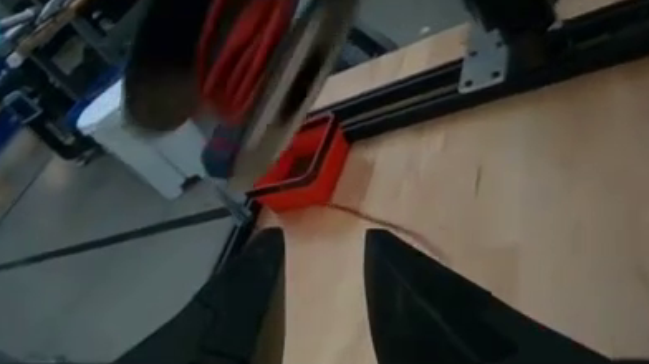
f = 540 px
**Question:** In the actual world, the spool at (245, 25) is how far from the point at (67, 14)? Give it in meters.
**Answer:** around 3.643 m

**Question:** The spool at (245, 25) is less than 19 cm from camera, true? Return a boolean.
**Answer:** true

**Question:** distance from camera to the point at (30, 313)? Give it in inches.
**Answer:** around 113.4 in

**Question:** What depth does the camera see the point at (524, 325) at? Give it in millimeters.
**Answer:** around 70 mm

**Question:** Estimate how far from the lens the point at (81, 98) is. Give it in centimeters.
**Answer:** around 353.9 cm

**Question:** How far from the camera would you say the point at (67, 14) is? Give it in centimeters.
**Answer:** around 323.1 cm

